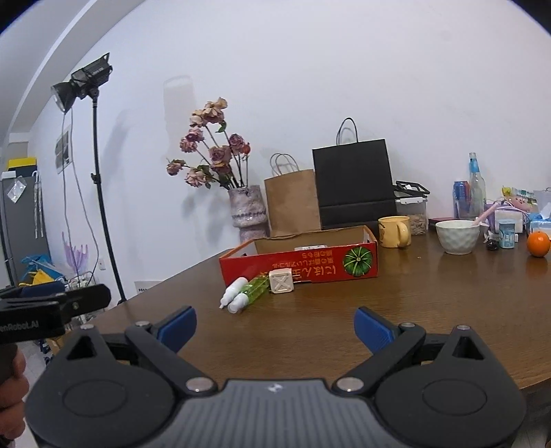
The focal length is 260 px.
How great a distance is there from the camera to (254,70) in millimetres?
880

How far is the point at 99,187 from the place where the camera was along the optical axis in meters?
0.882

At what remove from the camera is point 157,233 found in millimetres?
1244

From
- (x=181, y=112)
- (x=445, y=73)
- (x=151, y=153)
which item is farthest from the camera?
(x=151, y=153)

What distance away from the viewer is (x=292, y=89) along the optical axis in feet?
2.804

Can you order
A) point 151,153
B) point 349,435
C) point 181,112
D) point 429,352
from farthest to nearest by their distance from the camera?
point 151,153
point 181,112
point 429,352
point 349,435

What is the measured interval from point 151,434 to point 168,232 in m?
1.297

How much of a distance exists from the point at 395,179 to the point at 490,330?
71.5 centimetres

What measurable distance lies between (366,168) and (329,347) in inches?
24.86

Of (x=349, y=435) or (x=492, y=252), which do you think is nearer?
(x=349, y=435)

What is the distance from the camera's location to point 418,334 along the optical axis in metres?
0.079

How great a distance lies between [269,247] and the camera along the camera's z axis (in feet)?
2.413

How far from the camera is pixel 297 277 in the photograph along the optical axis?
50.2 centimetres

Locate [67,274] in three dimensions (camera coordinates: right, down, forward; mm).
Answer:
(-1916, 236, 1763)

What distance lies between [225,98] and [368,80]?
0.596 meters

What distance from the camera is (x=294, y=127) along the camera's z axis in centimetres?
89.3

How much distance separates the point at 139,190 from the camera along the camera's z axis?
4.023 ft

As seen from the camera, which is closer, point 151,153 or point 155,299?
point 155,299

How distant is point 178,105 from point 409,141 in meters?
1.031

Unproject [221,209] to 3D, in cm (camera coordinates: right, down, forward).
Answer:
(-23.7, -17.0, 108.1)

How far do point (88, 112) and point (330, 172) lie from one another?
1777mm

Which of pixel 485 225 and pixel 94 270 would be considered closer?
pixel 485 225

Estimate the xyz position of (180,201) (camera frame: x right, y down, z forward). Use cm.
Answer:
(-45.8, -22.6, 114.6)
